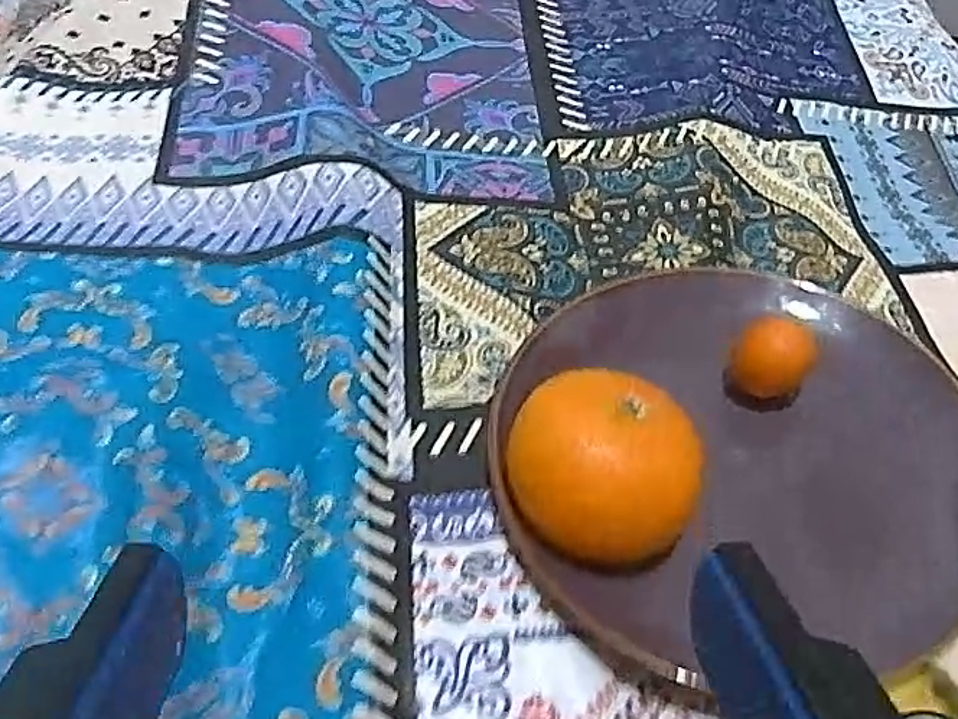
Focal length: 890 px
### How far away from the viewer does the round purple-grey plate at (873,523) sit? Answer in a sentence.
From where the picture was taken, the round purple-grey plate at (873,523) is about 29 centimeters away.

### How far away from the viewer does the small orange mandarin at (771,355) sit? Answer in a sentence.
From where the picture was taken, the small orange mandarin at (771,355) is about 31 centimeters away.

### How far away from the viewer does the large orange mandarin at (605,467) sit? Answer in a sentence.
From where the picture was taken, the large orange mandarin at (605,467) is about 26 centimeters away.

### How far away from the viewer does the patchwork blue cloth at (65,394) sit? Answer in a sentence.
From where the picture was taken, the patchwork blue cloth at (65,394) is about 29 centimeters away.

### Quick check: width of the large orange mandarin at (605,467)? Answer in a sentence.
A grasp on the large orange mandarin at (605,467) requires a jaw opening of about 6 centimeters.

